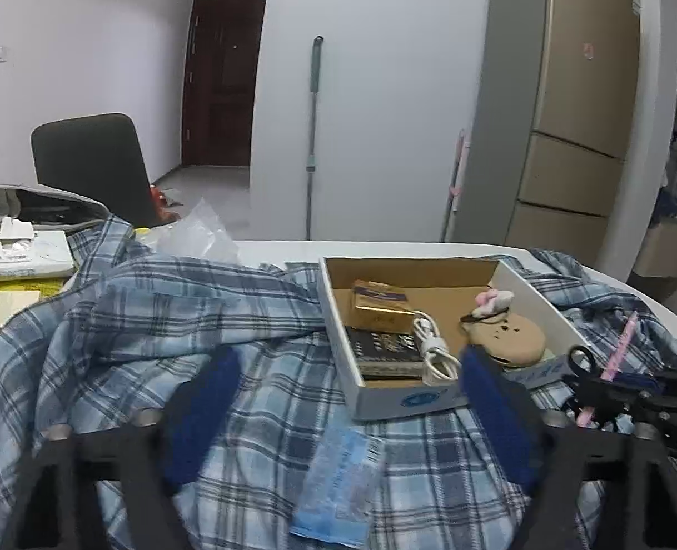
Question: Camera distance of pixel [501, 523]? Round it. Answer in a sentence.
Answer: The camera is separated from pixel [501, 523] by 6 in.

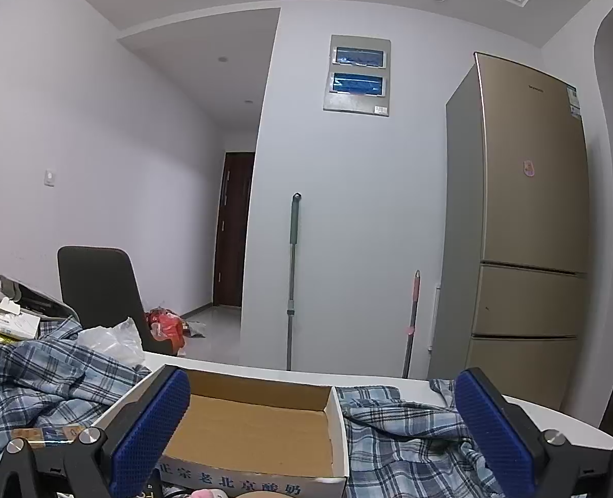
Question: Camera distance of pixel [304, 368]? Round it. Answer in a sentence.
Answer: The camera is separated from pixel [304, 368] by 58 in.

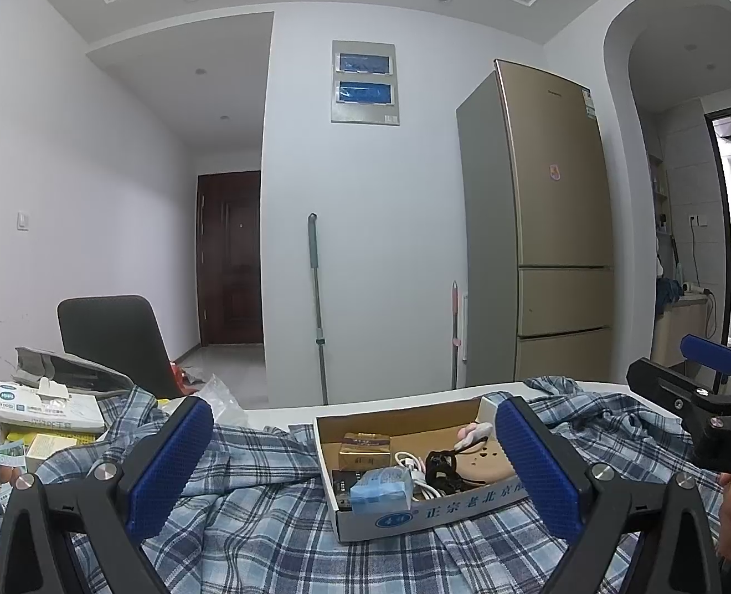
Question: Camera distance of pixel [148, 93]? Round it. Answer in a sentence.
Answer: The camera is separated from pixel [148, 93] by 79 in.

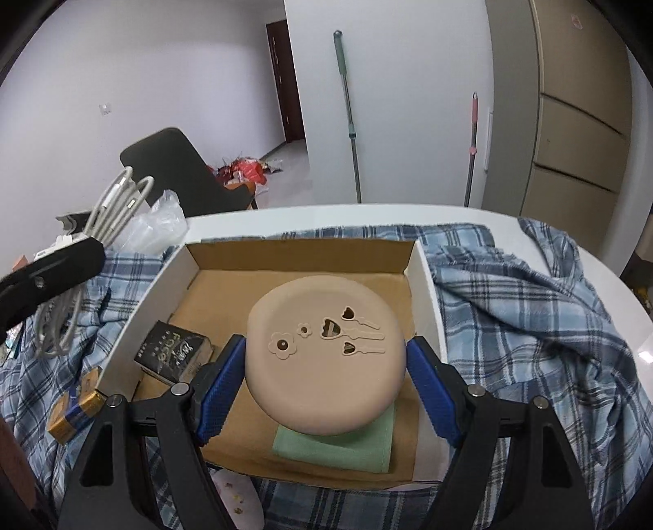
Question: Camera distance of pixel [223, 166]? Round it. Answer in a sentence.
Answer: The camera is separated from pixel [223, 166] by 87 in.

